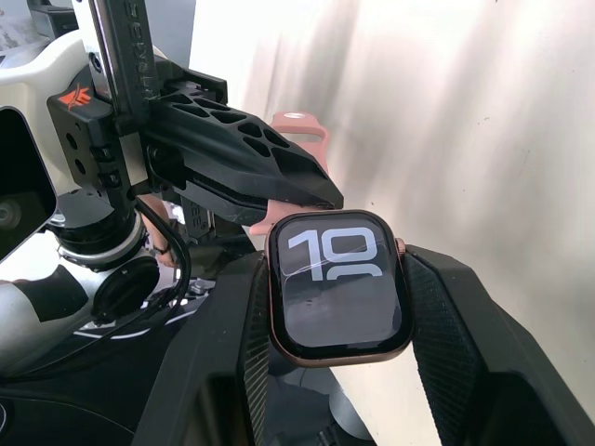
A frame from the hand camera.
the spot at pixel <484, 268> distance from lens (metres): 0.12
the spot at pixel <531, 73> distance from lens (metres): 0.11
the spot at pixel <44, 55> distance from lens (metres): 0.12
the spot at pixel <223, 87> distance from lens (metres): 0.14
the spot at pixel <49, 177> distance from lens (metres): 0.13
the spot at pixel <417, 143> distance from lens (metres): 0.14
